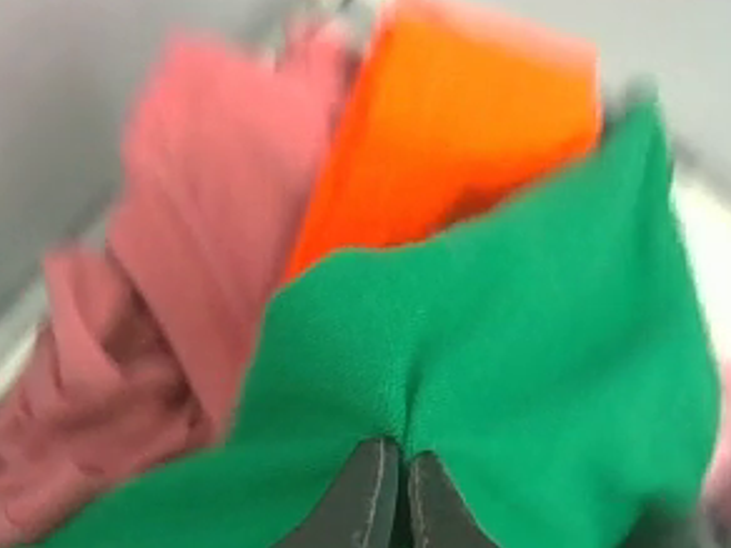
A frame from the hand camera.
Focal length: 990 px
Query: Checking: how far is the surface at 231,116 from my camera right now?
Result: 26.2 centimeters
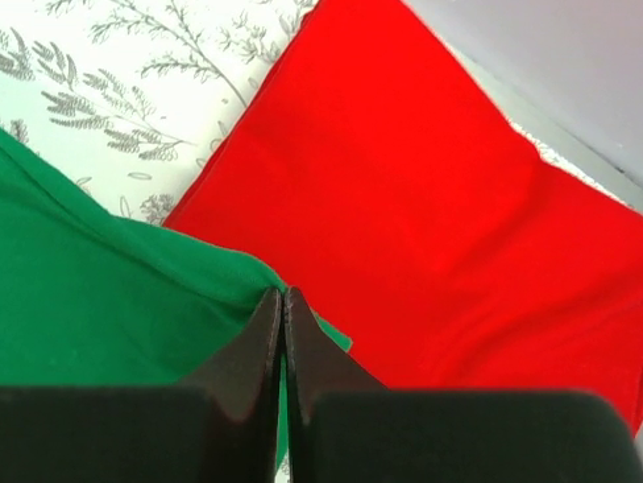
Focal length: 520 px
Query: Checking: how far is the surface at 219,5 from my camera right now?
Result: 27.7 centimeters
